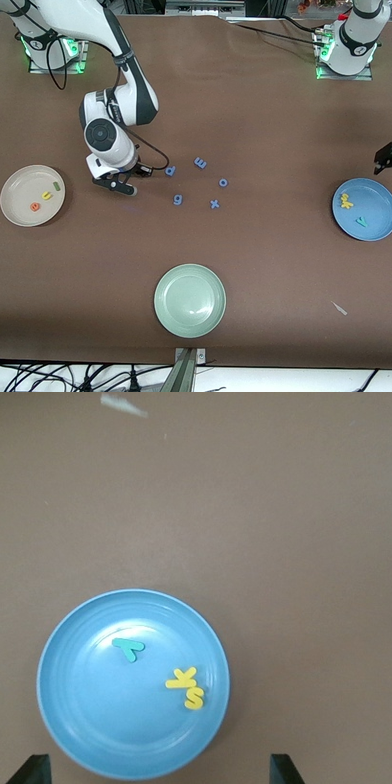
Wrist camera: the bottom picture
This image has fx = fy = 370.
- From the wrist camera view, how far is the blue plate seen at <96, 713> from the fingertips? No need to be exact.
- The gap is 25 cm.
